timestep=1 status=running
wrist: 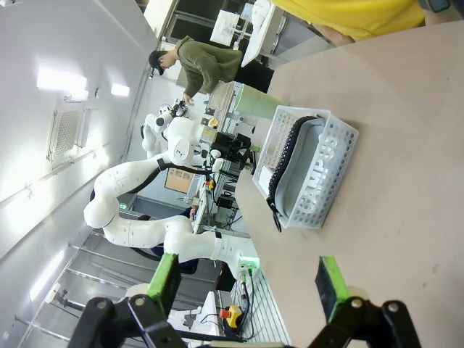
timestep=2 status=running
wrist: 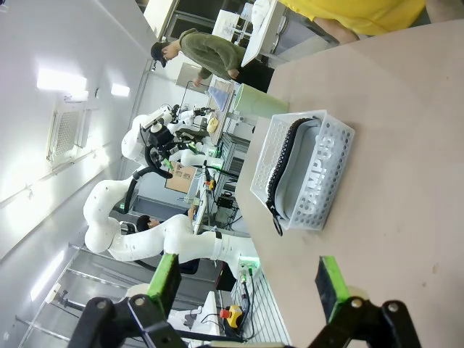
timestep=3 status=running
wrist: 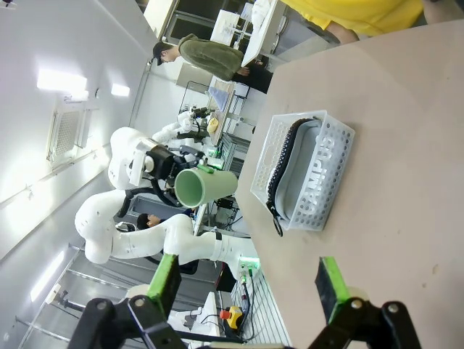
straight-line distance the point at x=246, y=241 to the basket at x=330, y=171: 0.7 metres
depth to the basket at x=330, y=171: 0.4 metres
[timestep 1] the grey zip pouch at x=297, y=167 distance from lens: 0.5 metres
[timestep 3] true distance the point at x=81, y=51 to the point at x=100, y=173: 2.1 metres
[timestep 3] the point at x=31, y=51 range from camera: 1.4 metres
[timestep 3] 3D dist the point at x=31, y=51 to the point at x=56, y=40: 0.3 metres
